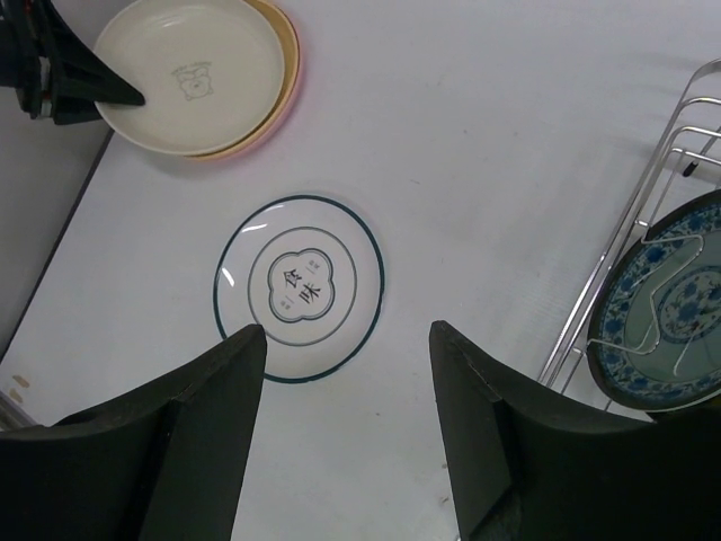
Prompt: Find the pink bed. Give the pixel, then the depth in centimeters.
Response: I can't find the pink bed in this picture.

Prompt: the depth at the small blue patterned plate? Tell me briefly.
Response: The small blue patterned plate sits 29.8 cm from the camera.

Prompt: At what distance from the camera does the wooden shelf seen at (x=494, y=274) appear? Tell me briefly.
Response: This image doesn't seem to have a wooden shelf in it.

